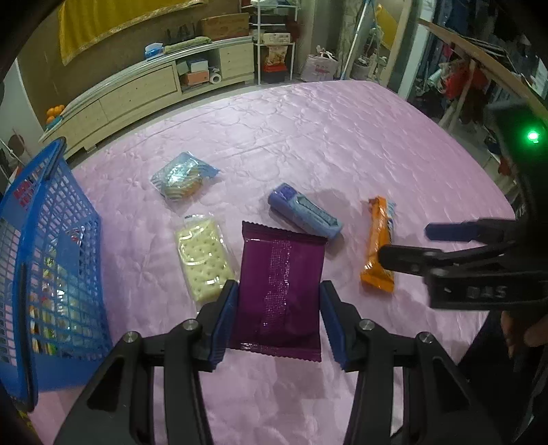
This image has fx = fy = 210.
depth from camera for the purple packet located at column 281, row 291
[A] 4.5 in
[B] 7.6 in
A
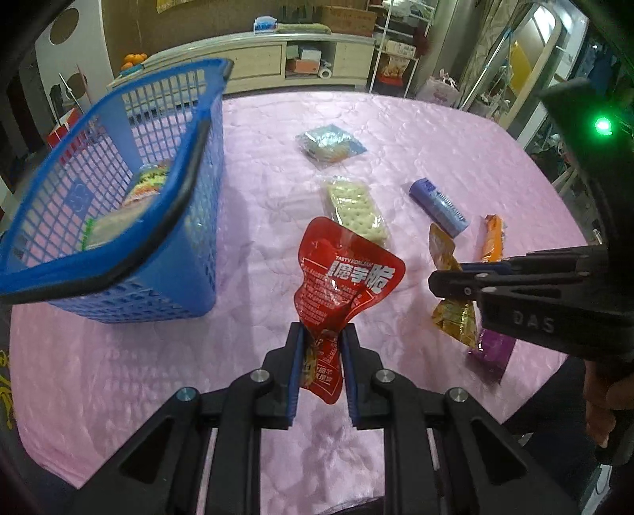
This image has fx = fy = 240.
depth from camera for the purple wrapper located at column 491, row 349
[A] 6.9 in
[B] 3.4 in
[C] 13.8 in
A
